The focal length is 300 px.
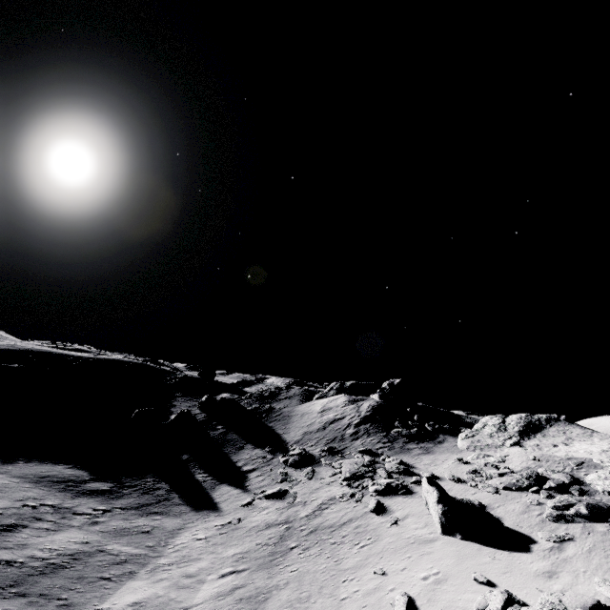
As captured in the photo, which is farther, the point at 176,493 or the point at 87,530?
the point at 176,493

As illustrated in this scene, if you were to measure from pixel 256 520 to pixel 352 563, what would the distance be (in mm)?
7759

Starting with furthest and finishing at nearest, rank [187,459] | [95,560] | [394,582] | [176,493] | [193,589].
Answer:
[187,459] → [176,493] → [95,560] → [193,589] → [394,582]

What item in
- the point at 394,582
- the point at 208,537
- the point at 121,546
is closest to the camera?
the point at 394,582

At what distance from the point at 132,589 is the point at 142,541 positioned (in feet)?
14.3

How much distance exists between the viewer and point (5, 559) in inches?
563

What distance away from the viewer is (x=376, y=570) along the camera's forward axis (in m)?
13.9

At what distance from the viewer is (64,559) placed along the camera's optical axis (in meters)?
15.1

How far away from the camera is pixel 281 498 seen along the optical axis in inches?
880

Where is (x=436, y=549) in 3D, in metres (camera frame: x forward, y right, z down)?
(14.34, 6.16, 11.49)

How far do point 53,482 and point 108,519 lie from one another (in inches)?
289

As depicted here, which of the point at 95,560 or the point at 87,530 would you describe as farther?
the point at 87,530

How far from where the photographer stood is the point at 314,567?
49.2ft

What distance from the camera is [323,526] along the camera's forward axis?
18.5 metres

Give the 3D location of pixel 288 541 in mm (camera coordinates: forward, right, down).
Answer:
(17531, -959, 13614)

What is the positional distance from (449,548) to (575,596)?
5178 millimetres

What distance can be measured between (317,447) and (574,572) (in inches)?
834

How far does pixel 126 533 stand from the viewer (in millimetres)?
18500

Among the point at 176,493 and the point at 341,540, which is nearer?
the point at 341,540

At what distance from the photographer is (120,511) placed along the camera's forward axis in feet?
68.2

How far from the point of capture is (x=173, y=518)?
20766mm

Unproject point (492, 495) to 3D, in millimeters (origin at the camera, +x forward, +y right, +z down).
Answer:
(17766, 10909, 11076)

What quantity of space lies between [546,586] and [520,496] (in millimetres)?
7007
